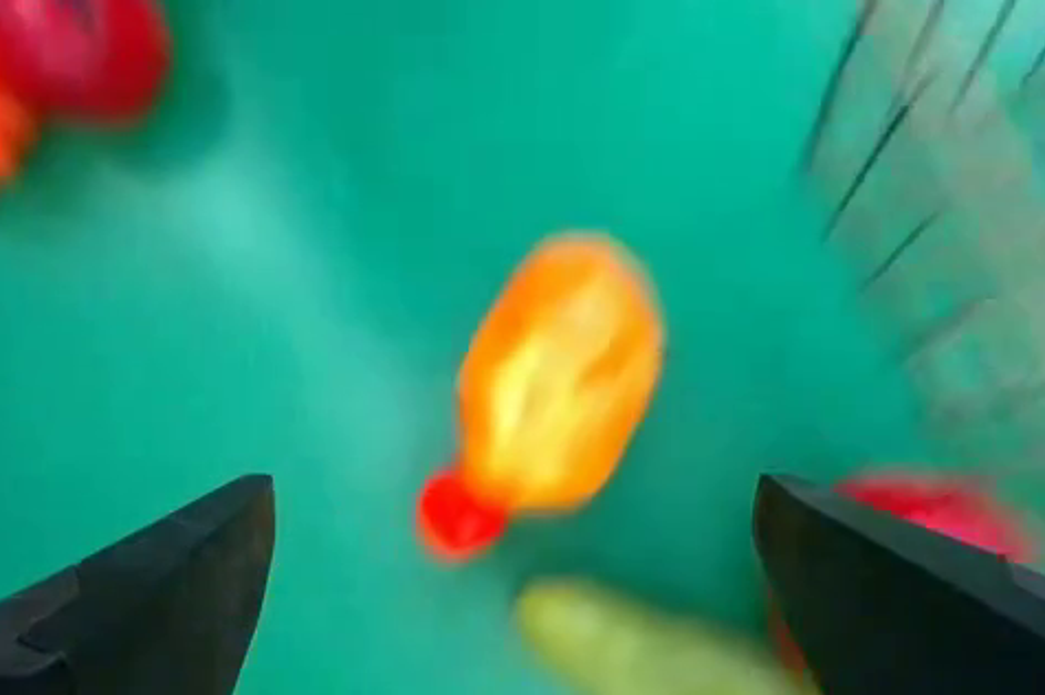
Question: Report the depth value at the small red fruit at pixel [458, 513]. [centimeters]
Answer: 24.9 cm.

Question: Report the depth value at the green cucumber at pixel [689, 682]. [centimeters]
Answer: 21.9 cm.

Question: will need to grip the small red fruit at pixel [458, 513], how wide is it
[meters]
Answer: 0.030 m.

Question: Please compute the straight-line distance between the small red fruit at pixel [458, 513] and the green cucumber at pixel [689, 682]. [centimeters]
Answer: 9.1 cm.

